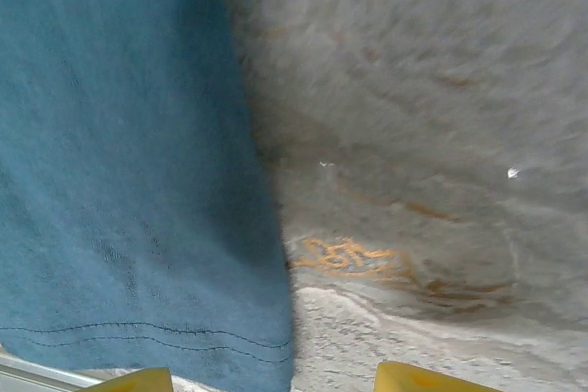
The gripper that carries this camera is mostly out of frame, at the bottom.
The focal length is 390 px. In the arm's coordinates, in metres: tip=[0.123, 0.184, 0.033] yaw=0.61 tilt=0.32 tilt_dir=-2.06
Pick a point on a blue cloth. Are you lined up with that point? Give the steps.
Blue cloth: at (115, 240)
Going straight down, the gripper lands at: (295, 315)
Error right in the picture ~ -0.052 m
Error up in the picture ~ 0.020 m
Picture right, in the arm's axes = (cos(yaw), sin(yaw)) = (cos(0.61), sin(0.61)) = (0.820, 0.573)
Picture up, in the arm's axes = (-sin(yaw), cos(yaw)) = (-0.573, 0.820)
Move = error right * picture right + error up * picture up = -0.052 * (0.820, 0.573) + 0.020 * (-0.573, 0.820) = (-0.054, -0.013) m
Target = tip + move = (0.123, 0.184) + (-0.054, -0.013) = (0.069, 0.171) m
Length of the move = sqrt((-0.054)**2 + (-0.013)**2) = 0.056 m
Lined up (within 0.02 m)? 0.056 >= 0.02, so no
